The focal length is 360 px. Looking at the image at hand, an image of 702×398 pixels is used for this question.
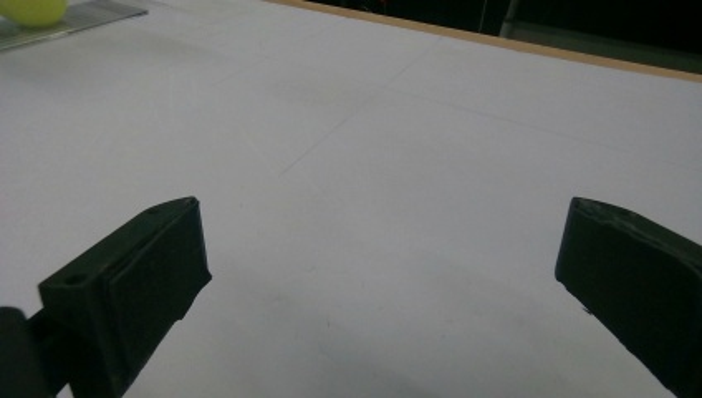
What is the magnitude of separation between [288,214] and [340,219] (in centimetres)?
2.6

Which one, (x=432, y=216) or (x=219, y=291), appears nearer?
(x=219, y=291)

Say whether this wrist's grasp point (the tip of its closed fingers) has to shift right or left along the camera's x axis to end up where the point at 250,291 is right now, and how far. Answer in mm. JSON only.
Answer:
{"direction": "left", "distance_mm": 50}

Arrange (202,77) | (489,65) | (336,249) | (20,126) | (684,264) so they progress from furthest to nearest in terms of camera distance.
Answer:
(489,65) > (202,77) > (20,126) > (336,249) > (684,264)

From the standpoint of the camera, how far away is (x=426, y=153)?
227 millimetres

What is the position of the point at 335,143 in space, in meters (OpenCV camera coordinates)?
(-0.010, -0.035, 0.232)

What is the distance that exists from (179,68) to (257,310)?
0.832 ft

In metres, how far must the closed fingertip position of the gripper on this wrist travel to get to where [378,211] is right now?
0.075

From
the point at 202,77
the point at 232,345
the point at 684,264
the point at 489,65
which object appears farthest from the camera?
the point at 489,65

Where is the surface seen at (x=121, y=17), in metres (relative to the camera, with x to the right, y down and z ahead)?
(-0.255, -0.202, 0.398)

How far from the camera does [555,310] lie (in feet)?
0.485

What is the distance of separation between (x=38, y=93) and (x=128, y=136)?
10.5cm

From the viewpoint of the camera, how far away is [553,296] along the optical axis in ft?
0.502

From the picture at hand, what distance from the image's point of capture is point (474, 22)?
57.44 inches

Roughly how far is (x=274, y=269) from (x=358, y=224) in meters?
0.047

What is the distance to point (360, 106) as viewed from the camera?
0.268m

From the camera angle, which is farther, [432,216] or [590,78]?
[590,78]

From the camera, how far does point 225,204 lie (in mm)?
188

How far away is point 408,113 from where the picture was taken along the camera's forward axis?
26.3cm

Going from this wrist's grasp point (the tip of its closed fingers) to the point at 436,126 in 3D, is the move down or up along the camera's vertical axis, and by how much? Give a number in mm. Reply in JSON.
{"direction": "up", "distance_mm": 56}

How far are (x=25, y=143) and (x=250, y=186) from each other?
151mm

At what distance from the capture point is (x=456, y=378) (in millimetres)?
127

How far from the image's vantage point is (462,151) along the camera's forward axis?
0.230 meters

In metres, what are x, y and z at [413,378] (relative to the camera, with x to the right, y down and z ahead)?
(0.022, 0.063, 0.126)

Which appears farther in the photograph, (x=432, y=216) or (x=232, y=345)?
(x=432, y=216)

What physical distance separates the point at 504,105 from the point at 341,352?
22.8 cm

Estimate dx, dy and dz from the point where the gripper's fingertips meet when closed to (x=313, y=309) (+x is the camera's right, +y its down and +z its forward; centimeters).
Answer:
(-2.4, 3.8, 3.3)
